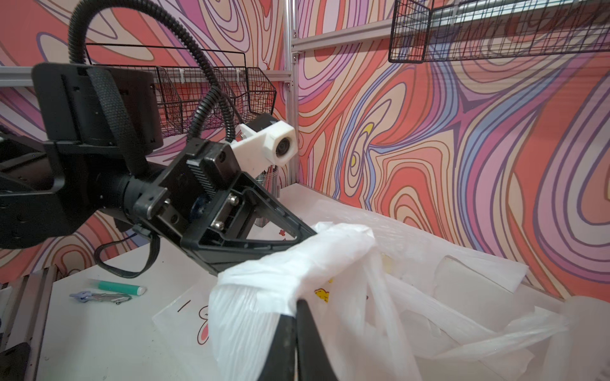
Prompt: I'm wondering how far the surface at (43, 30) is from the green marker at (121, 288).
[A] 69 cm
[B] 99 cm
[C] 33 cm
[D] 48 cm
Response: [D]

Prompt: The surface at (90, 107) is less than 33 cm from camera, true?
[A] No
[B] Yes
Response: [B]

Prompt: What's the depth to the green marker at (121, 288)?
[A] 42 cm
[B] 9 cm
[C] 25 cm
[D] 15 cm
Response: [A]

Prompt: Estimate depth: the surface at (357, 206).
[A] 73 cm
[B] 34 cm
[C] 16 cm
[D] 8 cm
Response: [A]

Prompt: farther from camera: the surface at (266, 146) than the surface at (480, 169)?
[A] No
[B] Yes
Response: [A]

